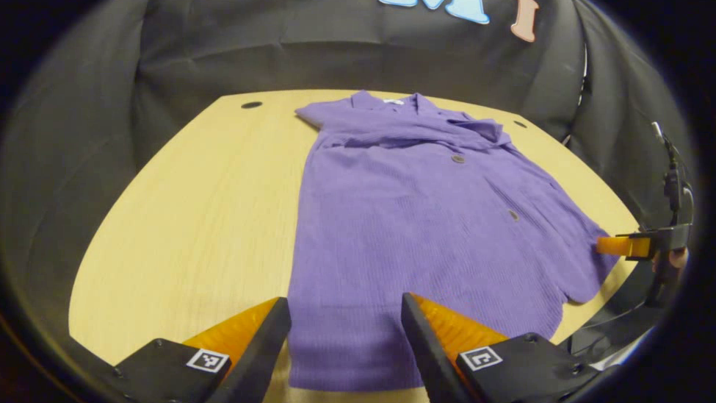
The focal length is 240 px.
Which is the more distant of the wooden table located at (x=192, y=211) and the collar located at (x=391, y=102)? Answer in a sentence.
Seen from the camera, of the wooden table located at (x=192, y=211) and the collar located at (x=391, y=102) the further one is the collar.

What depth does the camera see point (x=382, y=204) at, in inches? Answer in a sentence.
Point (x=382, y=204) is at a depth of 11 inches.

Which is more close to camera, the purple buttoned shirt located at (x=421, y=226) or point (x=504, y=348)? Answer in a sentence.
Looking at the purple buttoned shirt located at (x=421, y=226) and point (x=504, y=348), what sits nearer the lens is point (x=504, y=348).

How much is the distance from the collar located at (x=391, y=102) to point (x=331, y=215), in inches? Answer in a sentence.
The distance of the collar located at (x=391, y=102) from point (x=331, y=215) is about 20 inches.

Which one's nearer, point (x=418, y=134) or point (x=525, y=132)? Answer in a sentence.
When point (x=418, y=134) and point (x=525, y=132) are compared by distance to the camera, the closer is point (x=418, y=134).

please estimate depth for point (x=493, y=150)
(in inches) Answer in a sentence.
Judging by eye, point (x=493, y=150) is 17 inches from the camera.

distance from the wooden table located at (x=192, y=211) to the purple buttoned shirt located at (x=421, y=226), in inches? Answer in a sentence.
The real-world distance between the wooden table located at (x=192, y=211) and the purple buttoned shirt located at (x=421, y=226) is approximately 12 inches.

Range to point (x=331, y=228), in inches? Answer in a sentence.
Looking through the camera, point (x=331, y=228) is about 10 inches away.

